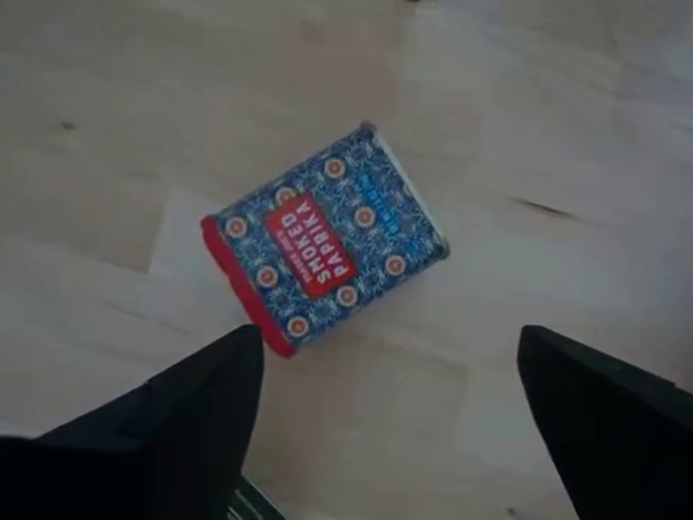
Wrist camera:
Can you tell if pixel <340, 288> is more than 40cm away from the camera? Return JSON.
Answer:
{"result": false}
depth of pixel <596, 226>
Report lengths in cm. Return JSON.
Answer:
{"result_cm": 23.5}
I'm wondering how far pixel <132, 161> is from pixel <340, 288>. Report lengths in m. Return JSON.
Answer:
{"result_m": 0.128}
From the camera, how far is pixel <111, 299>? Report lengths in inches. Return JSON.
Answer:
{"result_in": 8.8}
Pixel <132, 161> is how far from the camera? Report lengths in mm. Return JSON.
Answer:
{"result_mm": 229}
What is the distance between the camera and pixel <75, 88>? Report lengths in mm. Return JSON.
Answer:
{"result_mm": 231}
